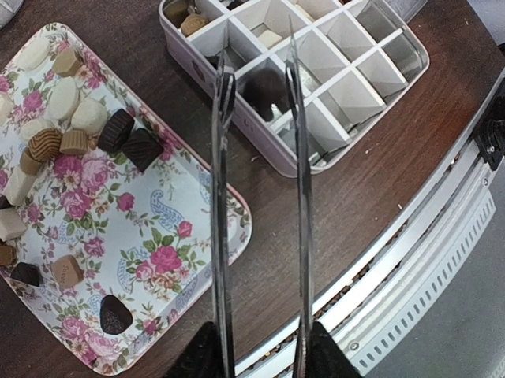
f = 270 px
Input: If the floral tray located at <134, 227> were pushed to the left in the image, would it end up nearer the photo's centre?
Output: no
Input: Would the right arm have the shorter reach to the floral tray located at <134, 227>, if arms stood at the photo's left and right edges?
Output: no
